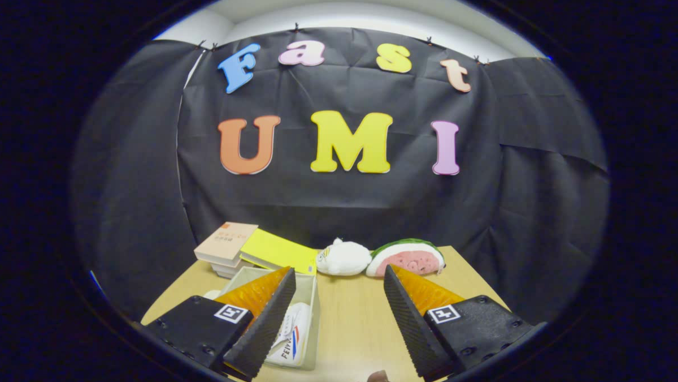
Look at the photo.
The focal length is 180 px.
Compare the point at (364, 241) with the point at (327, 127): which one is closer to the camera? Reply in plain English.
The point at (327, 127), it seems.
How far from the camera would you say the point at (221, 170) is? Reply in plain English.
Close to 700 mm.
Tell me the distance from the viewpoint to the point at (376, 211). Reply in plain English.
Roughly 754 mm from the viewpoint.
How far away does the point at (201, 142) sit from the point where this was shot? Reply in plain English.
It's about 662 mm away.
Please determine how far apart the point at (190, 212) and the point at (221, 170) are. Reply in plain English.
Around 366 mm.
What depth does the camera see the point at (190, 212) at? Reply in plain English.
That's 735 mm.
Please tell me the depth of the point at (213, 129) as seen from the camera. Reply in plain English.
Somewhere near 655 mm.
